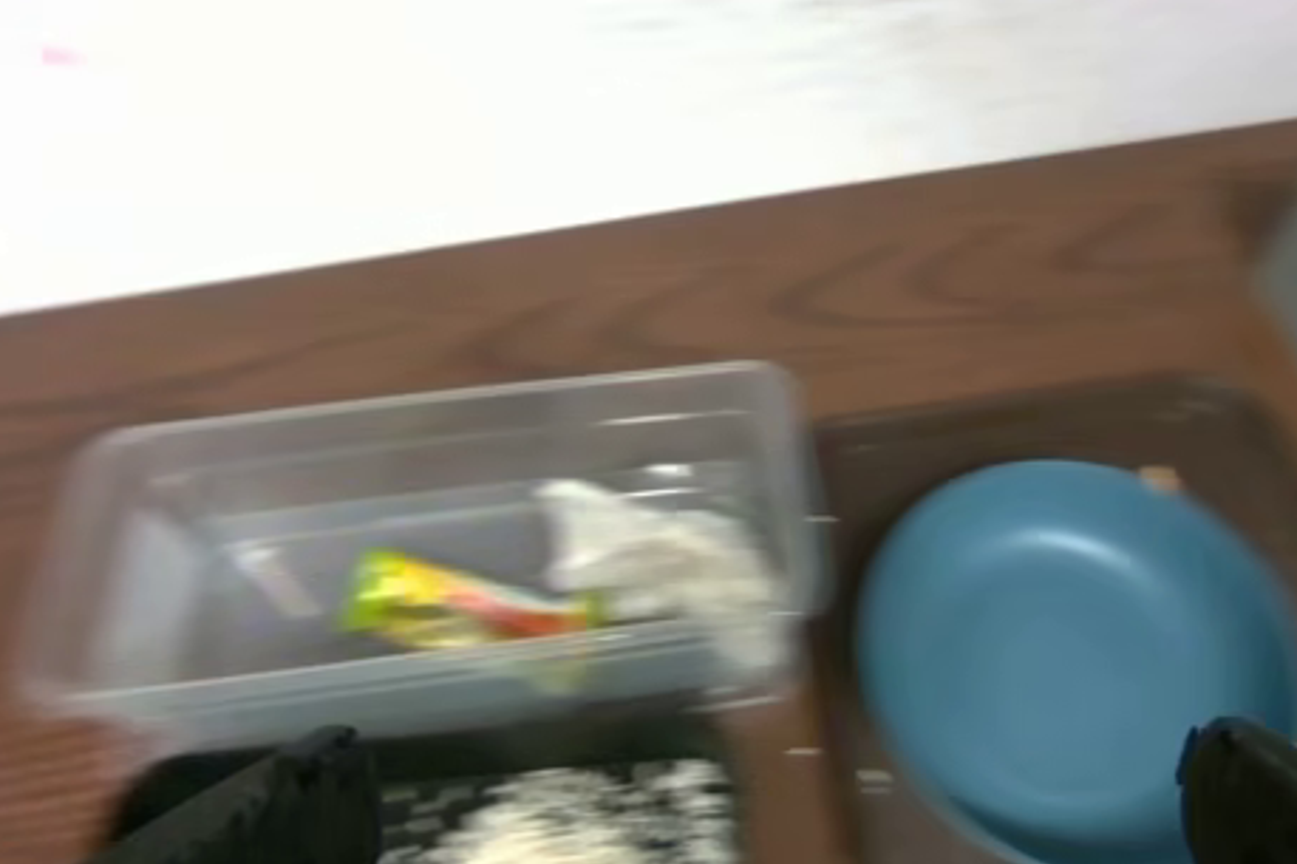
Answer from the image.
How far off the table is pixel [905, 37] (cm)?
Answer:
It's 11.4 centimetres up.
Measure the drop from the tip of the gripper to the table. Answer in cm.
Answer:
The drop is 35.1 centimetres.
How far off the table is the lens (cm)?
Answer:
The camera is at 44.9 centimetres.
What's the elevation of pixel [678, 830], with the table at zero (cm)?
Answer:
Its height is 0.0 centimetres.
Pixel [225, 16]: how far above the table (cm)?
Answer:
Its height is 17.7 centimetres.
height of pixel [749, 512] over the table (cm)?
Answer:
It's 1.9 centimetres up.
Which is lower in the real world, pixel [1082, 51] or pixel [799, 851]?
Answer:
Pixel [799, 851] is lower.
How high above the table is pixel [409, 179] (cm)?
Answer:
Its height is 6.1 centimetres.
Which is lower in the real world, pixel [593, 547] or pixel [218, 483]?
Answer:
It's pixel [593, 547].
